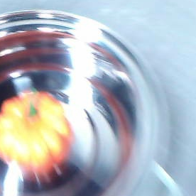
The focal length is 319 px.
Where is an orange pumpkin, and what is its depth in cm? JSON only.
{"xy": [33, 132], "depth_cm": 30.6}
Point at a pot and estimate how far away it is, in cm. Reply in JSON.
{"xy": [97, 72], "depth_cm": 35.6}
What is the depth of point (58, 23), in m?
0.326
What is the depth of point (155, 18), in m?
0.518
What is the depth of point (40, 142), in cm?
30.3
